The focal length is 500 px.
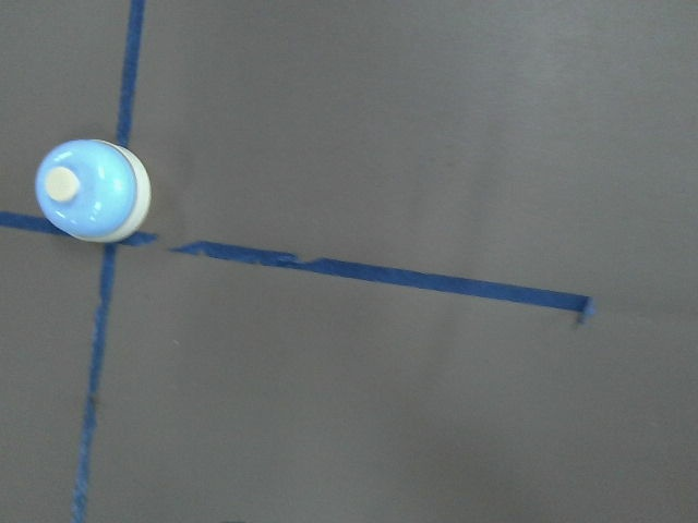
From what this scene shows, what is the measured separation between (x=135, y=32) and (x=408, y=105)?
0.600 feet

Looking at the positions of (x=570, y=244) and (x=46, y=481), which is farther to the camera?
(x=46, y=481)

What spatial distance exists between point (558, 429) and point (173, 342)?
244 millimetres

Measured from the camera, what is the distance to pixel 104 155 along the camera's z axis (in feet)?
0.977

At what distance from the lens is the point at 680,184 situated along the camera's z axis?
29.5 centimetres

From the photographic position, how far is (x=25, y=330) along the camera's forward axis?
13.20 inches

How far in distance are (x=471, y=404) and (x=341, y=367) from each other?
0.082 m

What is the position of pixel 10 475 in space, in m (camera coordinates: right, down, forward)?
(-0.229, 0.146, 0.338)

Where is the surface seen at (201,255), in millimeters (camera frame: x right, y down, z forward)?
(-95, -3, 322)

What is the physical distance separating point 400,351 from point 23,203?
266 mm

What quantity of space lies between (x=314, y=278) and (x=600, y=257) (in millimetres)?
172

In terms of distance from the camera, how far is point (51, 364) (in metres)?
0.334

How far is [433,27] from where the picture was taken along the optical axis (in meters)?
0.307

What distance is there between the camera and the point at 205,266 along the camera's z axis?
322mm

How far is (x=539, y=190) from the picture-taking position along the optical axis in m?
0.302

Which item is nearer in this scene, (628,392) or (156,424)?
(628,392)

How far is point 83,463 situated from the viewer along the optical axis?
1.091 ft

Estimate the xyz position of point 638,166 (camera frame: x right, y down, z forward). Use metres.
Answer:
(0.170, -0.055, 0.297)

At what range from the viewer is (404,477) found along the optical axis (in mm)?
312

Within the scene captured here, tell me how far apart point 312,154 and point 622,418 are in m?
0.245

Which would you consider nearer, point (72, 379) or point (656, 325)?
point (656, 325)
